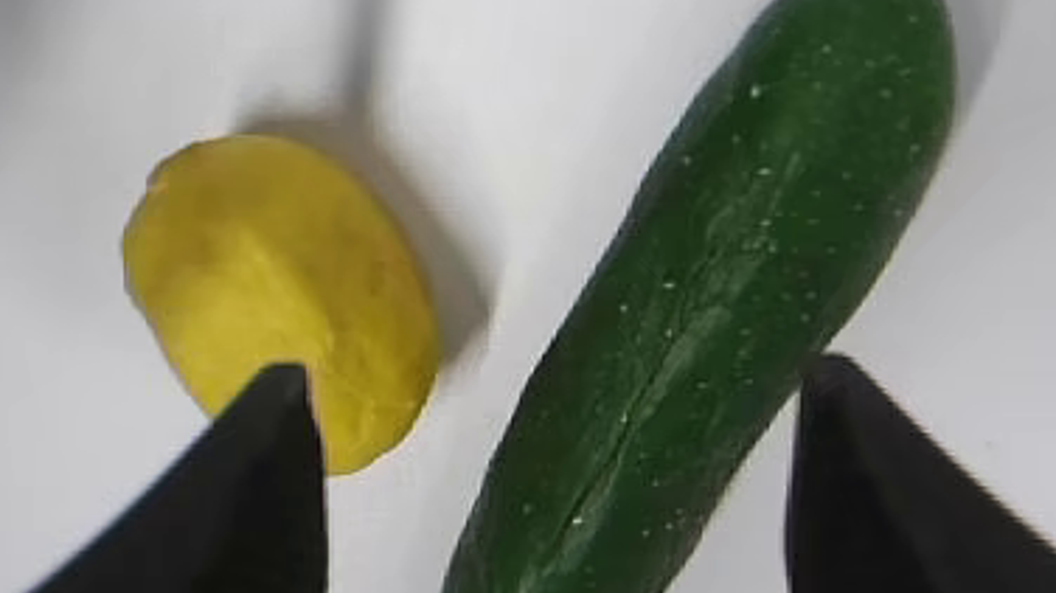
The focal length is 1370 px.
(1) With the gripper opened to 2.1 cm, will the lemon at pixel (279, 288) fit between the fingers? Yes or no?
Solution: no
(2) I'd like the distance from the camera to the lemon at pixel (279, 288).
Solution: The depth is 24.1 cm.
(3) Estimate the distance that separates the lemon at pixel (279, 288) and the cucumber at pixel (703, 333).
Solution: Looks like 7.4 cm.
